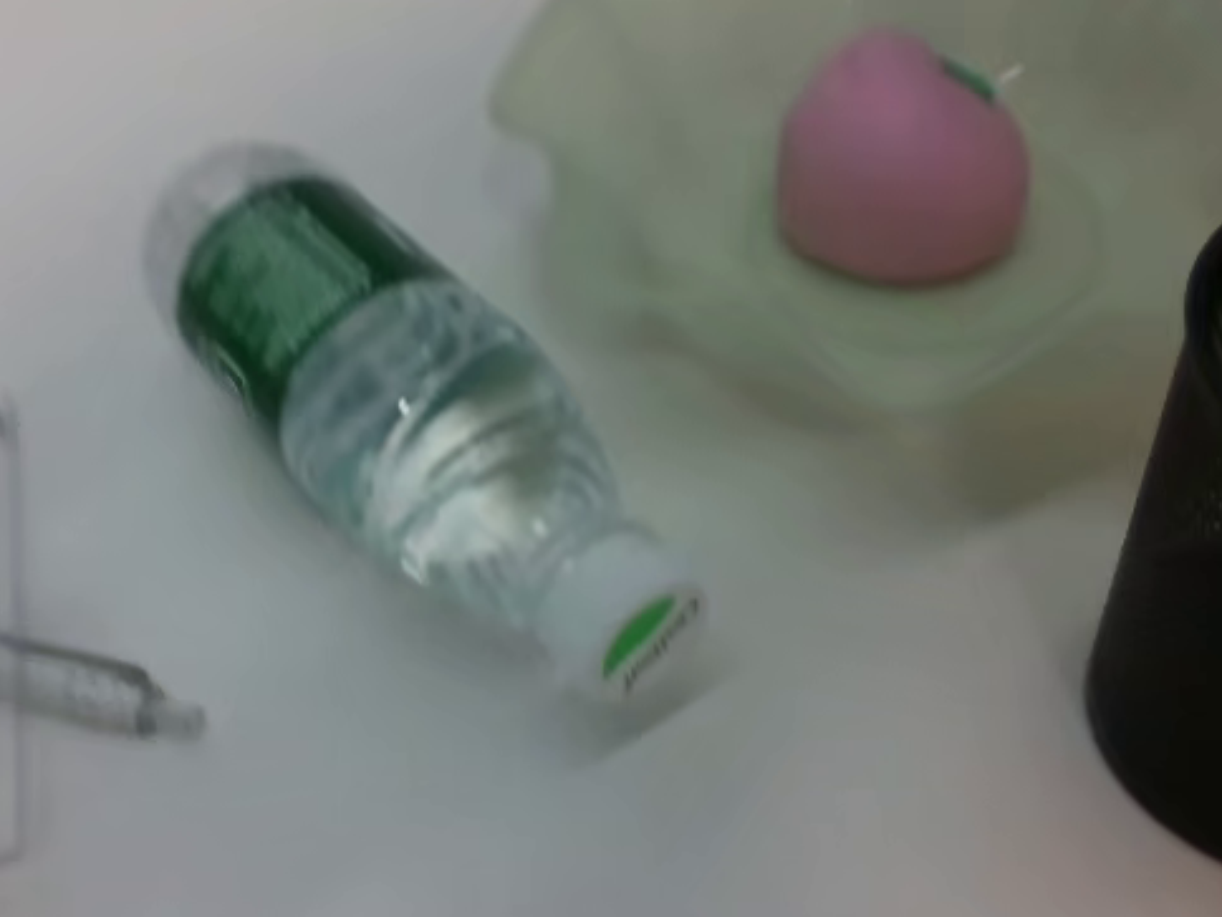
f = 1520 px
1. In image coordinates, must the fruit plate at pixel column 657, row 77 move up or down to reach the bottle at pixel column 438, row 438? Return JSON.
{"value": "down"}
2. Which way across the photo must the bottle at pixel column 438, row 438 be dragged so that it reaches the fruit plate at pixel column 657, row 77? Answer right or left. Return JSON.
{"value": "right"}
3. Would the bottle at pixel column 438, row 438 be narrow enough to fit between fingers spread 4 centimeters apart? Return JSON.
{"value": false}
